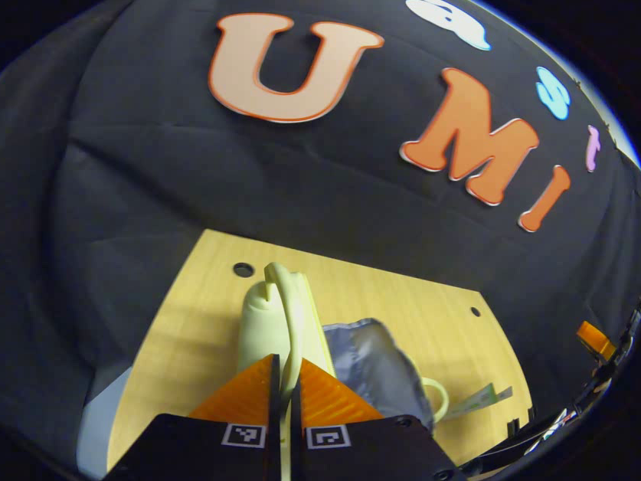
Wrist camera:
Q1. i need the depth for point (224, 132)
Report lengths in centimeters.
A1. 46.0 cm

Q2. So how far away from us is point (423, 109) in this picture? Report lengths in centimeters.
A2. 42.5 cm

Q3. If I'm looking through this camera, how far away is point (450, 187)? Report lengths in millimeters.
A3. 554 mm

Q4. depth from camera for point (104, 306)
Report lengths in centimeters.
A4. 63.4 cm

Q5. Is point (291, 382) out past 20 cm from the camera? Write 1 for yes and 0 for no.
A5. 0

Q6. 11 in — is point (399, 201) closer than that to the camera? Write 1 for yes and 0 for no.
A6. 0

